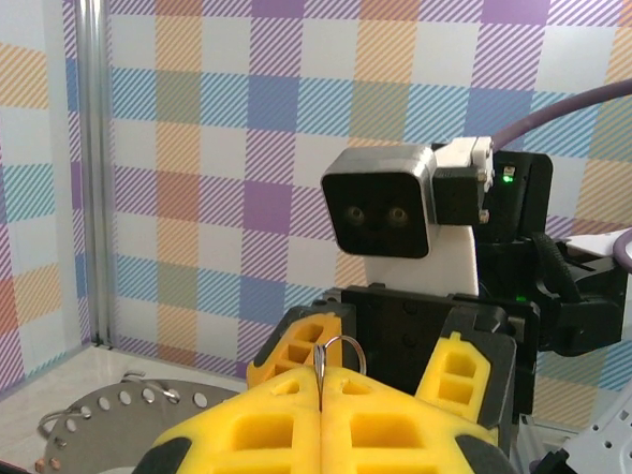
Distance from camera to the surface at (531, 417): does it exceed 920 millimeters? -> no
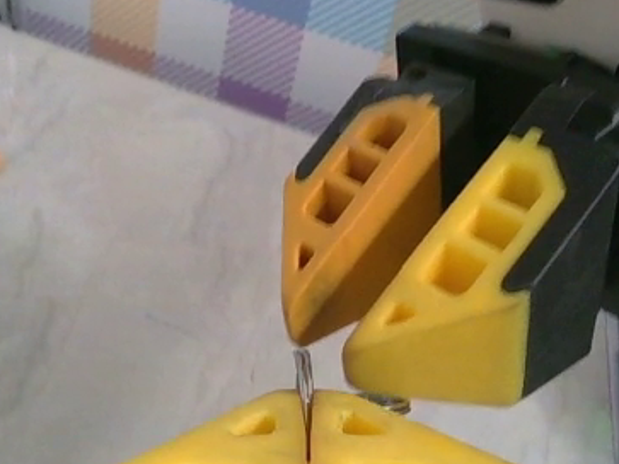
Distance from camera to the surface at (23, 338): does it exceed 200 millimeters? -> yes
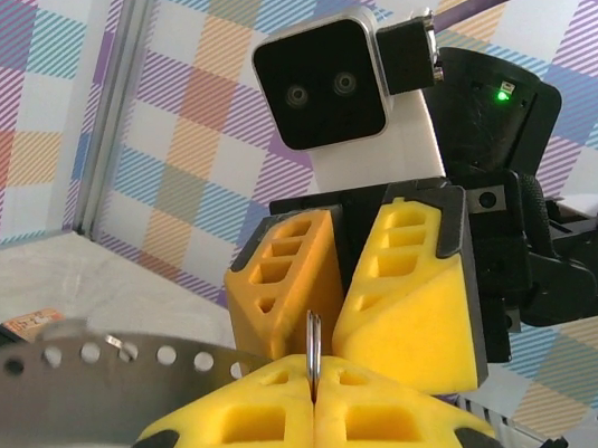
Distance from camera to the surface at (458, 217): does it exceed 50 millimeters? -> yes
